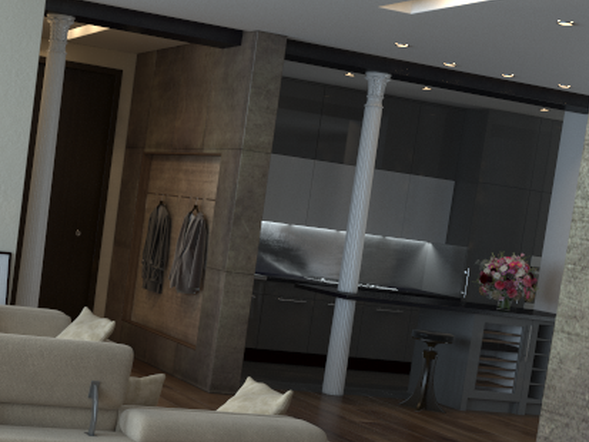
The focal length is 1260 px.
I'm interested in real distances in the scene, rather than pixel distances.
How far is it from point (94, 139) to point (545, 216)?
5182 millimetres

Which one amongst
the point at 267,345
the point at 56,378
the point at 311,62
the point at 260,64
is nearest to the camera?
the point at 56,378

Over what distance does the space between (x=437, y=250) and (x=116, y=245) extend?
3.88 meters

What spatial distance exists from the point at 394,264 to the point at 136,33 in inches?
184

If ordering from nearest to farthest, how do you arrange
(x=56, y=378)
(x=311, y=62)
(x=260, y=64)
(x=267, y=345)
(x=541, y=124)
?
(x=56, y=378), (x=260, y=64), (x=311, y=62), (x=267, y=345), (x=541, y=124)

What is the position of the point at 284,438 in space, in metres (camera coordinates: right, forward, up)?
(-0.04, 4.96, -0.86)

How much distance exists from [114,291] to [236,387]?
2.75 m

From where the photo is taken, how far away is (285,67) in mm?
12763

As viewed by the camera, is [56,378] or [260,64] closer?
[56,378]

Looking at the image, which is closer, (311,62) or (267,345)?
(311,62)

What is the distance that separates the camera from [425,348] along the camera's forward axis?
40.2 feet

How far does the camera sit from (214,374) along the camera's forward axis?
34.3ft

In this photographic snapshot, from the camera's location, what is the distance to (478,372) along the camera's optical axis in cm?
1170

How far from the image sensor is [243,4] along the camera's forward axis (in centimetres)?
929

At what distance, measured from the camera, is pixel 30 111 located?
9646 millimetres

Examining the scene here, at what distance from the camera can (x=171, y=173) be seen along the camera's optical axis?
1208cm

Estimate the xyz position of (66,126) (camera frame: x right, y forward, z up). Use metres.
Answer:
(-2.33, 12.86, 0.97)

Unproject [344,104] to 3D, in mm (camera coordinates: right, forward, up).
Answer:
(520, 13896, 1239)

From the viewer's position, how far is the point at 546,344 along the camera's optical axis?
12065 mm

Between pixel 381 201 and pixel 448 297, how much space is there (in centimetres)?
128

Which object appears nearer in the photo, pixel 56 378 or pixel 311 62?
pixel 56 378

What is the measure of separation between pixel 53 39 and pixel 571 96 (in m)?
4.95

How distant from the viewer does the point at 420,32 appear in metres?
9.60
